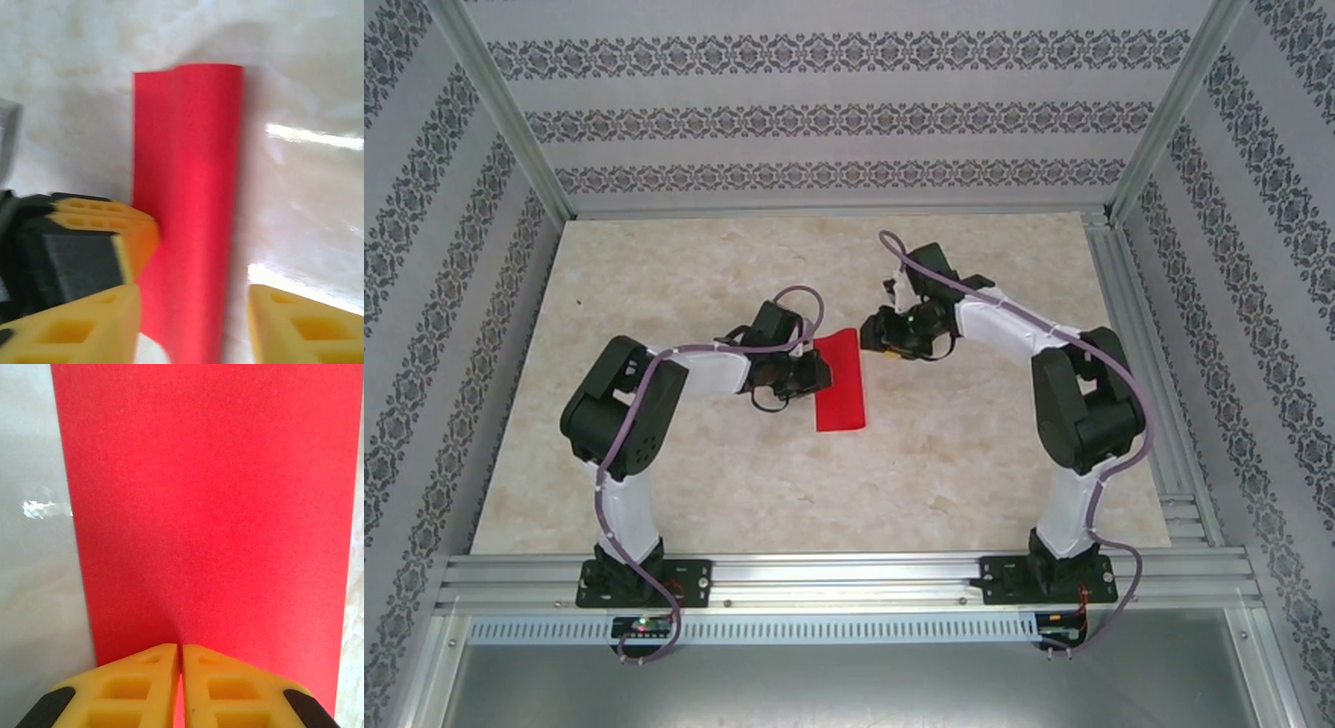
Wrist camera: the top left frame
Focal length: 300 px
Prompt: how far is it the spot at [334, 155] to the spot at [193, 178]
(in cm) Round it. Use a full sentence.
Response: The distance separating the spot at [334, 155] and the spot at [193, 178] is roughly 6 cm.

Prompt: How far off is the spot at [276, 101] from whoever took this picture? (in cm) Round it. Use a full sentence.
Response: The spot at [276, 101] appears at a camera distance of 14 cm.

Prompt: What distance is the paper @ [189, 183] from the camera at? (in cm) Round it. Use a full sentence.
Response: From the lens, the paper @ [189, 183] is about 14 cm away.

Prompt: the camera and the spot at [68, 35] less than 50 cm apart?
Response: Yes.

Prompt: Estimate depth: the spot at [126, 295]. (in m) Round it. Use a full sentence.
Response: The spot at [126, 295] lies at roughly 0.08 m from the camera.

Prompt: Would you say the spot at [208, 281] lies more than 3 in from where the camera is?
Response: Yes.

